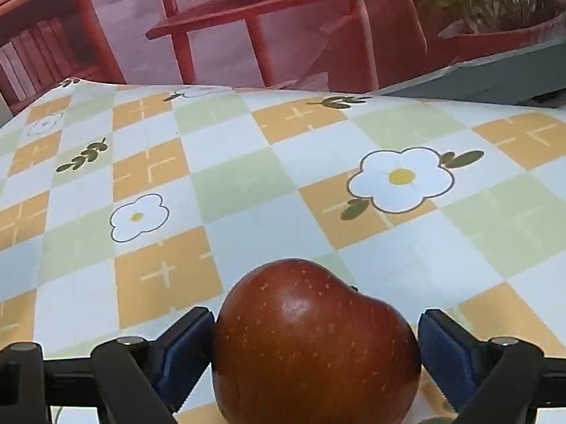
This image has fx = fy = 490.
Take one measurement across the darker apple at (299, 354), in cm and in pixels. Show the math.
Real span ~ 5.6 cm
Opposite edges: (213, 352), (420, 357)
Span in pixels = sqrt((420 - 213)**2 + (357 - 352)**2) = 207 px
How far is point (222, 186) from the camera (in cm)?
29.2
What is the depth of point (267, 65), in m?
0.82
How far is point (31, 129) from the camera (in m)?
0.45
